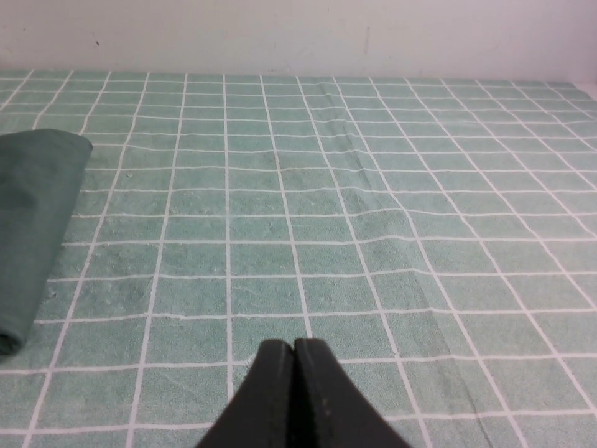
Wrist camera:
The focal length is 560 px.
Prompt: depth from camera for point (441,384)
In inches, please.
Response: 12.5 in

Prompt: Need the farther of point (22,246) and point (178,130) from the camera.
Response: point (178,130)

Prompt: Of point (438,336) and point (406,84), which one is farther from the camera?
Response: point (406,84)

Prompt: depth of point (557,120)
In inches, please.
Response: 26.5 in

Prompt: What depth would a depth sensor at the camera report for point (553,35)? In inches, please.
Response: 29.6 in

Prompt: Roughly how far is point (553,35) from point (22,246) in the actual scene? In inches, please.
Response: 27.4 in

